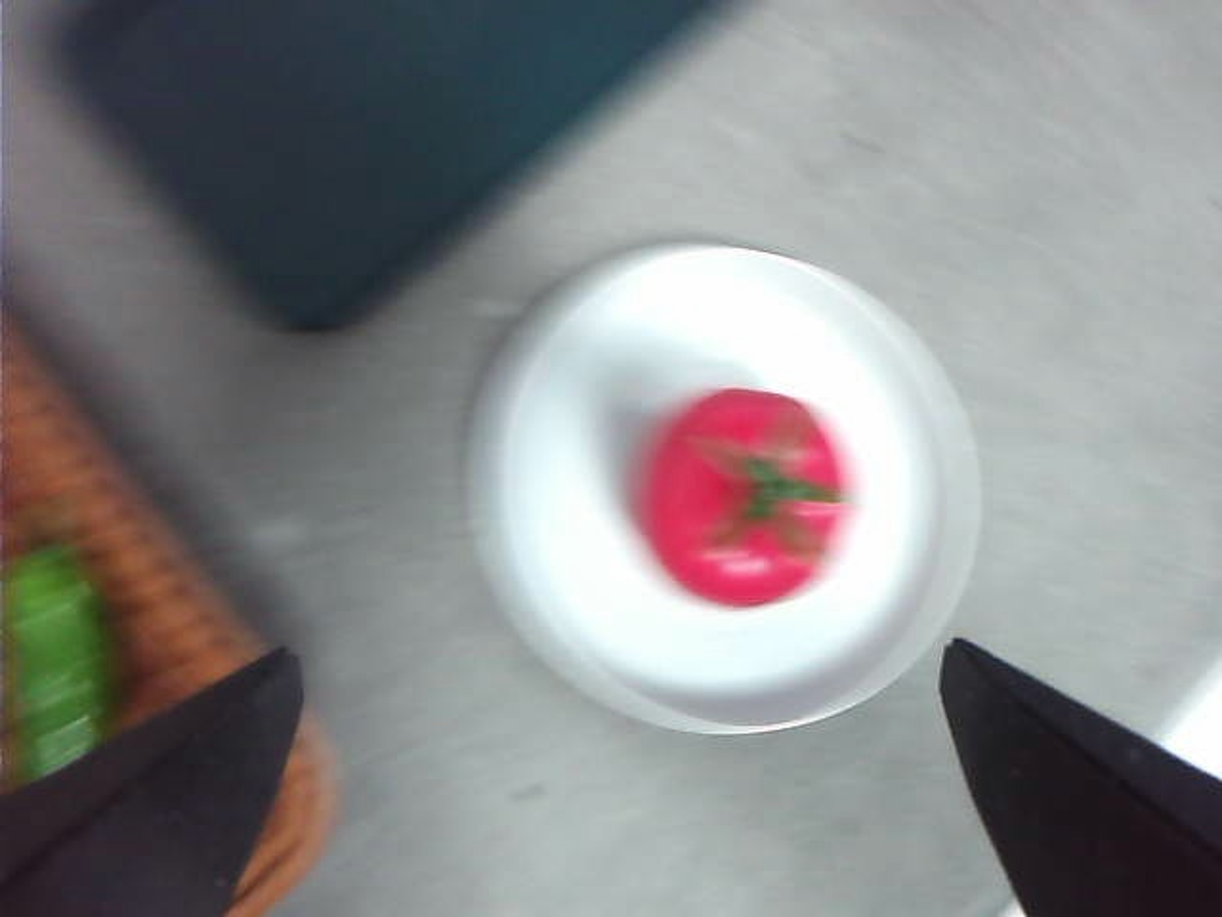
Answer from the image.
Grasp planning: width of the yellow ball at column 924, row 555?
This image doesn't seem to have a yellow ball in it.
